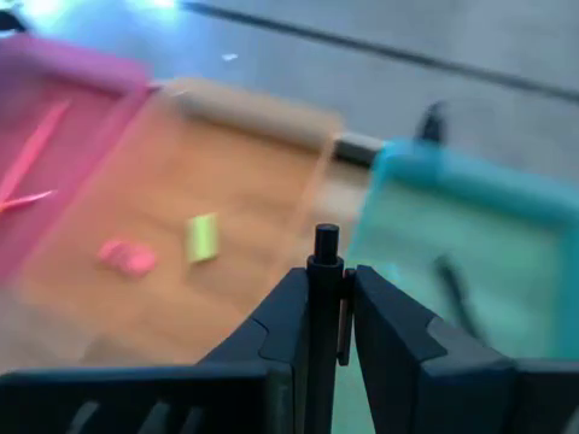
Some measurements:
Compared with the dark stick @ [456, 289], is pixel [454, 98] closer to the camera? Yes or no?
No.
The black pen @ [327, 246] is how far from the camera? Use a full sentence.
The black pen @ [327, 246] sits 0.10 m from the camera.
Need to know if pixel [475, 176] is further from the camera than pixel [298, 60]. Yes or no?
No.
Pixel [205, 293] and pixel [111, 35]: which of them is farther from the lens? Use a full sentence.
Between pixel [205, 293] and pixel [111, 35], the object deeper in the scene is pixel [111, 35].
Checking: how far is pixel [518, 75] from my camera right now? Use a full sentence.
Measured from the camera, pixel [518, 75] is 1.73 m away.
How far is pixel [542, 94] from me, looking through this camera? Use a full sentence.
From the viewpoint of this photo, pixel [542, 94] is 1.67 m away.
